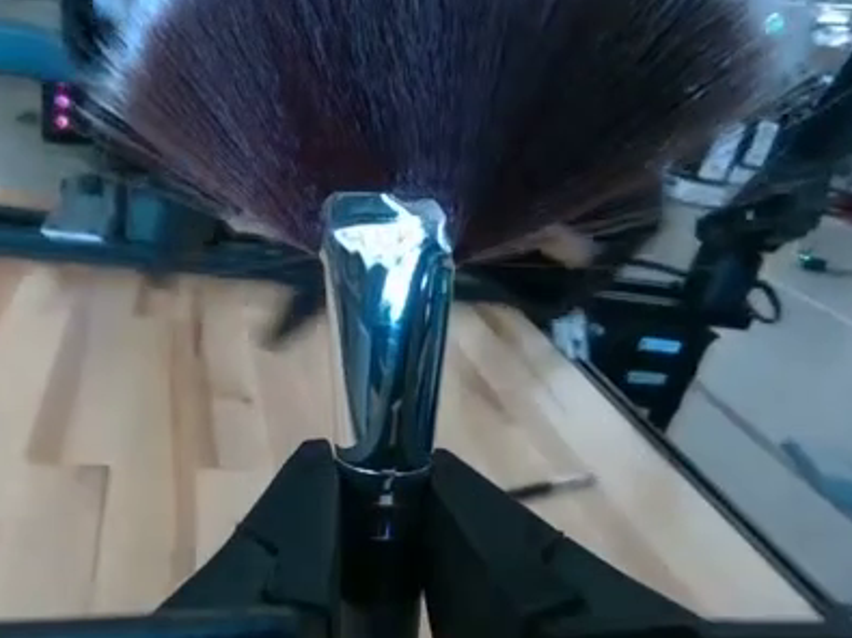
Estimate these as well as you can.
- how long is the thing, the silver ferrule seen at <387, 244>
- 3.5 centimetres, roughly.
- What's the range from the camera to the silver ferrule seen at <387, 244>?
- Approximately 8.4 centimetres.
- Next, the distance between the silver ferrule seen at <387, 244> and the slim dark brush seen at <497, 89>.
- Best guess: 2.3 centimetres.
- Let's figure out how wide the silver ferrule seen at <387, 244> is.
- roughly 1.5 centimetres
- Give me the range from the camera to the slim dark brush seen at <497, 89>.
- 8.5 centimetres or so.
